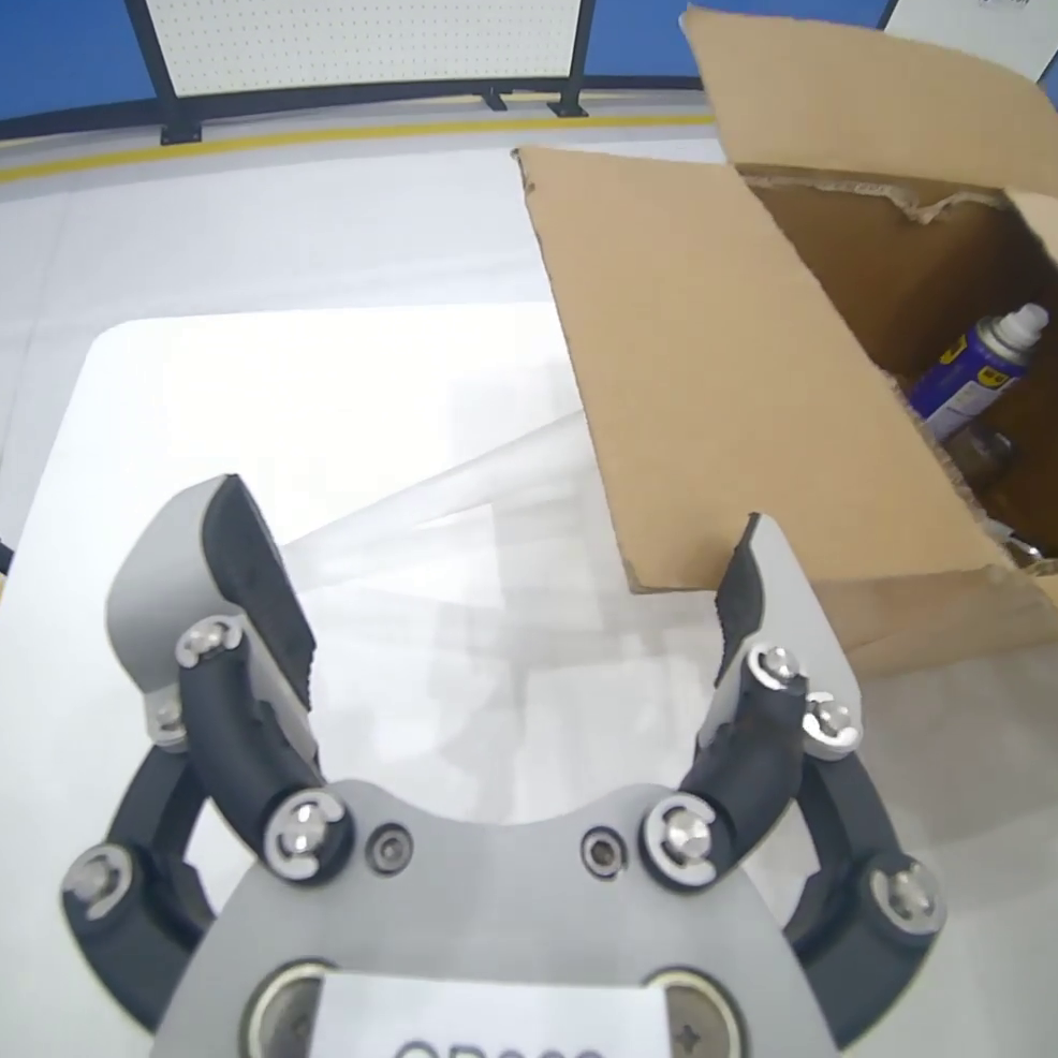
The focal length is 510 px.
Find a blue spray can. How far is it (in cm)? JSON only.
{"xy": [975, 369], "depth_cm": 30.8}
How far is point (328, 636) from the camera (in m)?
0.277
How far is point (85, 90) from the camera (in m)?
1.547
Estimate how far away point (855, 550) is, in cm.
14.1
